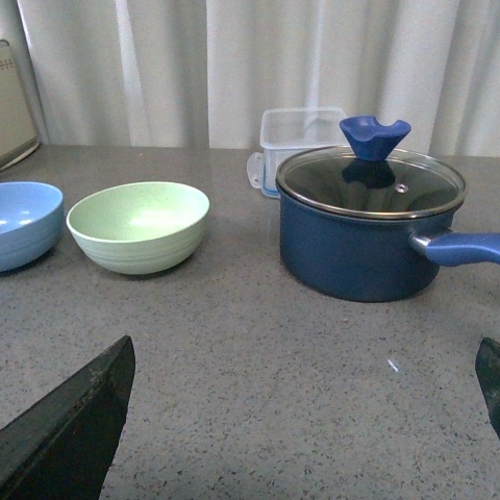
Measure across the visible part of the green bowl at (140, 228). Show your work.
True size: about 12.3 cm
Opposite edges: (69, 228), (205, 228)
Size in the image = 205 - 69 = 136 px
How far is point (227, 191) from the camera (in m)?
0.582
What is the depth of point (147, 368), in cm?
29.6
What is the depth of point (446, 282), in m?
0.385
